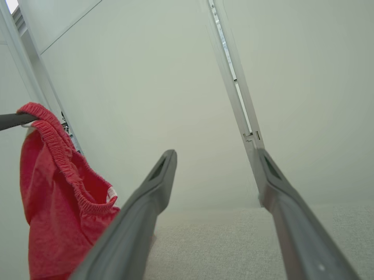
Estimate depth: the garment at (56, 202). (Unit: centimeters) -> Maybe 28.7 cm.
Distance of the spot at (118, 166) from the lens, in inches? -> Looks like 45.6 in.
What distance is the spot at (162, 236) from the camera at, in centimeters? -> I'd say 52.2 cm.
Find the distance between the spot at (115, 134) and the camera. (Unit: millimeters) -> Maybe 1092 mm.
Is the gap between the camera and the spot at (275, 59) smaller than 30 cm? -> no
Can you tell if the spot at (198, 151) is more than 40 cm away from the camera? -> yes
